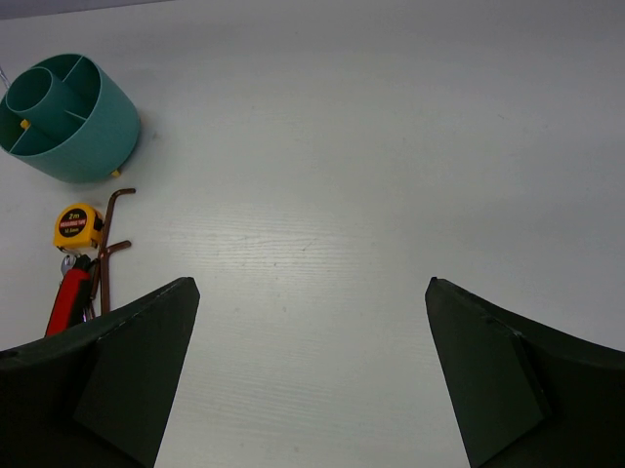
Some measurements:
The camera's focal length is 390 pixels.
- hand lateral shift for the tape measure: left 286 mm
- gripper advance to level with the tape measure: 239 mm
